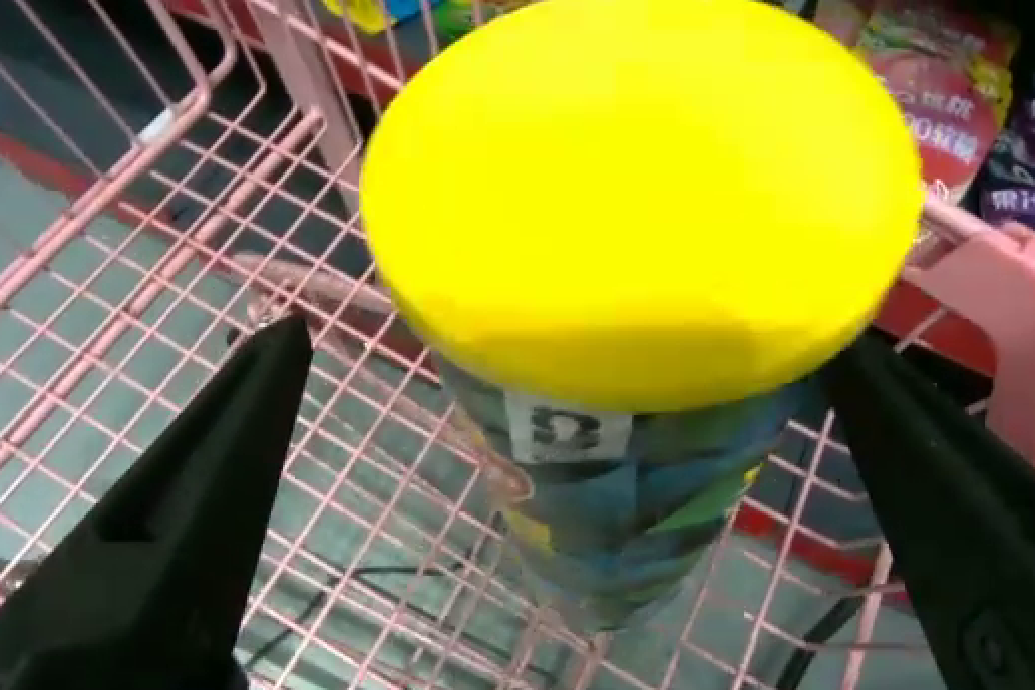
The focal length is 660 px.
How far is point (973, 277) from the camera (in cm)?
19.4
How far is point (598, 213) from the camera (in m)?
0.075
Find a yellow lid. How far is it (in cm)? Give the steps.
Pixel: (642, 181)
Endpoints: (362, 205), (919, 205)
Size in pixels = 919 - 362 = 557 px
Real size ~ 6.7 cm
Depth = focal length * real size / size in pixels = 660 * 6.7 / 557 = 7.9 cm
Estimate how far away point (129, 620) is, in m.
0.068
